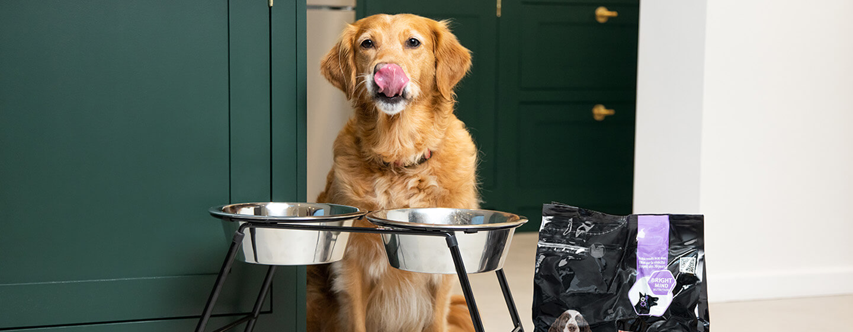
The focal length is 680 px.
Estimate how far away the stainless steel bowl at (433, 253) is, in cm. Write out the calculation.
Endpoints: (366, 218), (528, 219)
True span ≈ 26.5 cm
Apparent span = √((528 - 366)² + (219 - 218)²) = 162 px
Depth = focal length · true span / apparent span = 680 · 26.5 / 162 = 111.2 cm
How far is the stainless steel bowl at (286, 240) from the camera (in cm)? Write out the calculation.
Endpoints: (207, 211), (365, 212)
True span ≈ 27.1 cm
Apparent span = √((365 - 207)² + (212 - 211)²) = 158 px
Depth = focal length · true span / apparent span = 680 · 27.1 / 158 = 116.6 cm
